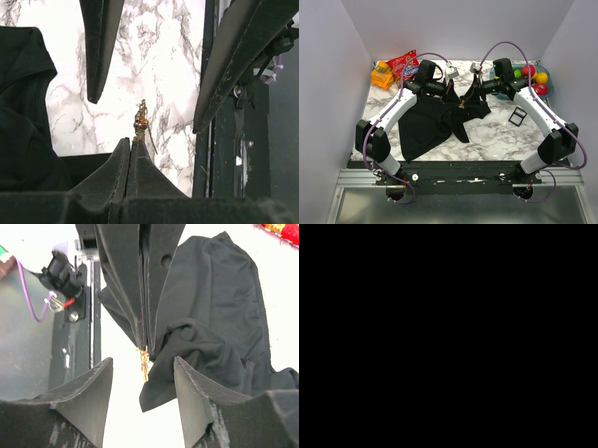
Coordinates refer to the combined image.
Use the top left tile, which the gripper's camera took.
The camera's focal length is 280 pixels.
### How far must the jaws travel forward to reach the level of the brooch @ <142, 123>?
0.8 centimeters.

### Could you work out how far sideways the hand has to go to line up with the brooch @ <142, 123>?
0.5 centimeters right.

